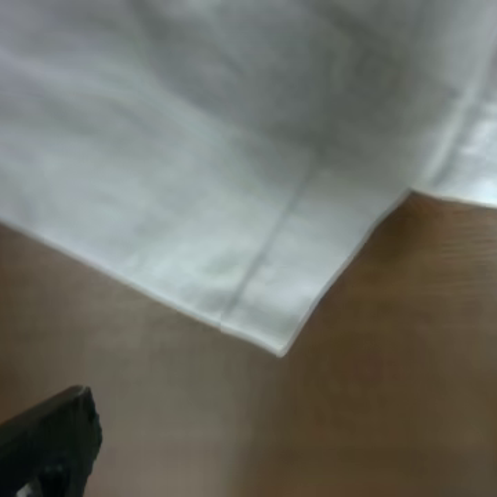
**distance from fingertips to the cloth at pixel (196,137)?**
2.6 inches

